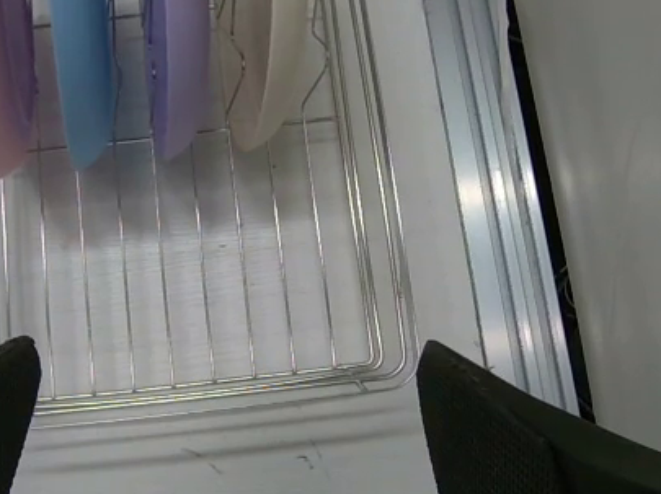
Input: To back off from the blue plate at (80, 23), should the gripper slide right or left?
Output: right
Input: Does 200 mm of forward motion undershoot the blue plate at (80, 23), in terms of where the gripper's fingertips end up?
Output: yes
